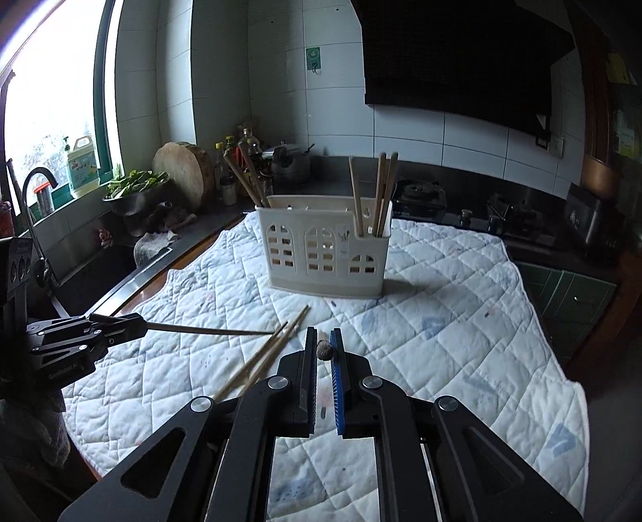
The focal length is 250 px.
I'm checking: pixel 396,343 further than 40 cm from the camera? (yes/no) no
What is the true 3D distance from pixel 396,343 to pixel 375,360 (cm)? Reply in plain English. Estimated: 4.1 cm.
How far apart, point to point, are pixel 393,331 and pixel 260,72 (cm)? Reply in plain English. I get 136.2 cm.
